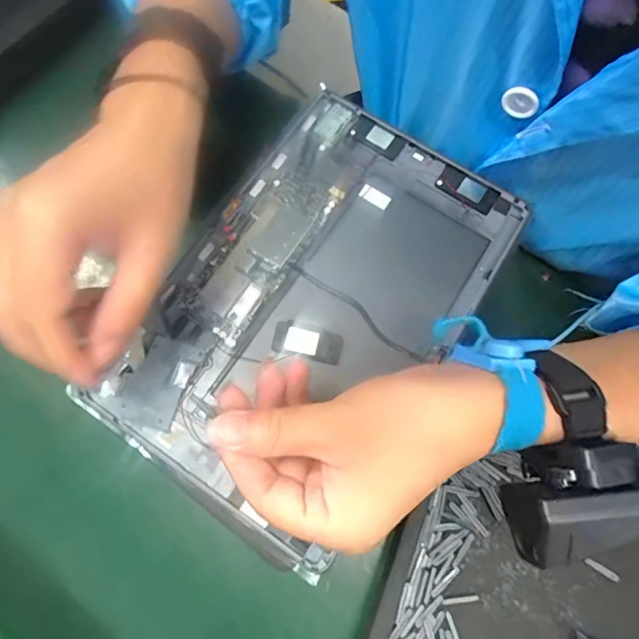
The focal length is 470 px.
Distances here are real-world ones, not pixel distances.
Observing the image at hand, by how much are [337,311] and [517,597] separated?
0.629 feet

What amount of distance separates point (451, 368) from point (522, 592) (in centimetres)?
15.1

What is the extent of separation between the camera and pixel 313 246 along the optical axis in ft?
0.980

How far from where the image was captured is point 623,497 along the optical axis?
0.199m

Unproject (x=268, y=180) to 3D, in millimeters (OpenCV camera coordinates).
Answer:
(-34, -93, 307)

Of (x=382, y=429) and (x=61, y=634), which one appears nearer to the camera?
(x=382, y=429)

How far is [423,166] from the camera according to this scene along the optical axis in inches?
12.42

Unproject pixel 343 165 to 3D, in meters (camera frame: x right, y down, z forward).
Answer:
(0.016, -0.105, 0.313)

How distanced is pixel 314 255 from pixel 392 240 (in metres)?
0.053

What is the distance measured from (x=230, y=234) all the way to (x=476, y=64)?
174 millimetres

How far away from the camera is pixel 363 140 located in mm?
317

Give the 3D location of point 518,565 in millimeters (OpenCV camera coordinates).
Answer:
(115, 141, 284)

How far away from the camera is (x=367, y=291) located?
0.299 meters

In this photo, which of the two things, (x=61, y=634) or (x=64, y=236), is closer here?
(x=64, y=236)

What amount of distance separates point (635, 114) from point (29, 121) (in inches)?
17.64

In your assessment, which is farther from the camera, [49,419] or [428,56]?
[49,419]

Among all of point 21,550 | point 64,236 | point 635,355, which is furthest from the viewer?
point 21,550

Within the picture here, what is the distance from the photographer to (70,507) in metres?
0.302

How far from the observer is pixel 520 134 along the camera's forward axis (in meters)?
0.265

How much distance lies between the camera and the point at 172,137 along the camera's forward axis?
21.4cm

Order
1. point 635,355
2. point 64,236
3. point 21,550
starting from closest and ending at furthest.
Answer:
point 64,236 < point 635,355 < point 21,550

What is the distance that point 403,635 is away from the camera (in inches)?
10.75

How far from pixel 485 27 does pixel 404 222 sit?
118mm
